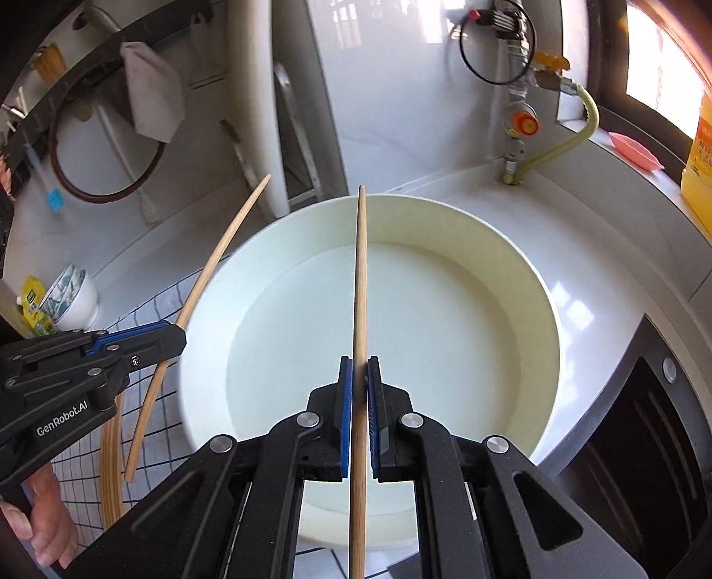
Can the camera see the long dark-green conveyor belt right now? no
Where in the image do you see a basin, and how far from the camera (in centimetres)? (548, 312), 15 cm
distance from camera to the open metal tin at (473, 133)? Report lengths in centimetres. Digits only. not visible
